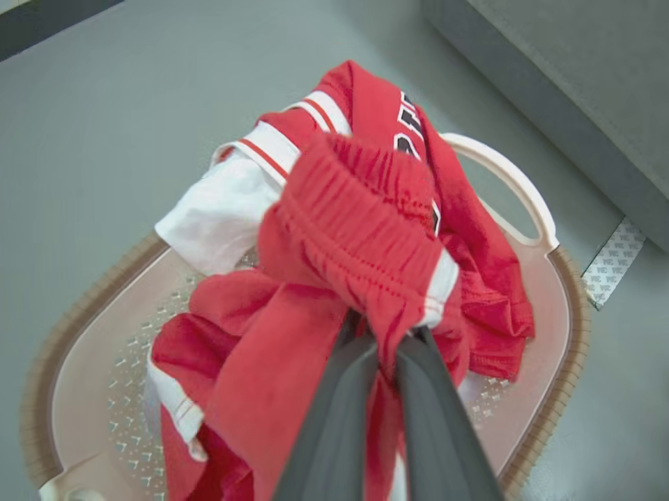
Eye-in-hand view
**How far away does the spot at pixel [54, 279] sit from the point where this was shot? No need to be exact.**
34 centimeters

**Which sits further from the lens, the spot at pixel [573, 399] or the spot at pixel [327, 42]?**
the spot at pixel [327, 42]

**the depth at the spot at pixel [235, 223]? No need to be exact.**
21 centimeters

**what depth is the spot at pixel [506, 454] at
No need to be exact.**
18 centimeters

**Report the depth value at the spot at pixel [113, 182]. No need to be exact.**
37 centimeters

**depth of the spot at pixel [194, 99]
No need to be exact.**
40 centimeters

